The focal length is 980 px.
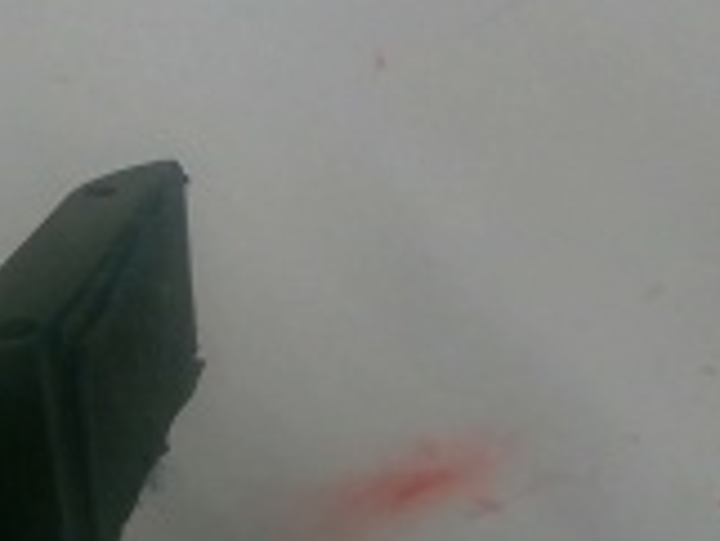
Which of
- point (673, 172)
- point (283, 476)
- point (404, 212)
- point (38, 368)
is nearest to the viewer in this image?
point (38, 368)

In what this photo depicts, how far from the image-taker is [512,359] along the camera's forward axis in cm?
17.3

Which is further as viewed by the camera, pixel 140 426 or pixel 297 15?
pixel 297 15

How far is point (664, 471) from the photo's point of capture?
0.171m

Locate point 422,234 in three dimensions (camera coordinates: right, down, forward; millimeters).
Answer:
(12, -7, 180)

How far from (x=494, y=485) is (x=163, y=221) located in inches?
3.45

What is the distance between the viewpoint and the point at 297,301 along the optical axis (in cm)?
16.4

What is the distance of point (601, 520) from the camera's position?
0.530 feet

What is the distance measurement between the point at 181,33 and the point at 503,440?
0.097m

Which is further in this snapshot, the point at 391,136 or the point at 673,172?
the point at 673,172

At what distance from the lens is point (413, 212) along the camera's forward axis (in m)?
0.183

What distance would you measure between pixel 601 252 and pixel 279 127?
2.70 inches

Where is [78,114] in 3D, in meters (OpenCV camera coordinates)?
(-0.048, -0.027, 0.169)

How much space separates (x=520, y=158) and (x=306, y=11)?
5.4 cm

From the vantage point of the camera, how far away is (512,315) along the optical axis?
17.8 cm

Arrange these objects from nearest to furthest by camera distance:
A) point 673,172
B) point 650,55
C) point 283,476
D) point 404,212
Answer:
point 283,476
point 404,212
point 673,172
point 650,55

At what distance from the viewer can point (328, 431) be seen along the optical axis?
0.506 ft

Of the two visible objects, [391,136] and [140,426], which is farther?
[391,136]

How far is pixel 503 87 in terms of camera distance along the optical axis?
0.209m

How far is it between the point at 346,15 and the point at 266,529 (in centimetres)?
11.1

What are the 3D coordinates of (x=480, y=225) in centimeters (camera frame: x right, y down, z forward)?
(2.3, -0.9, 18.6)

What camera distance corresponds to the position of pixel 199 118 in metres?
0.177
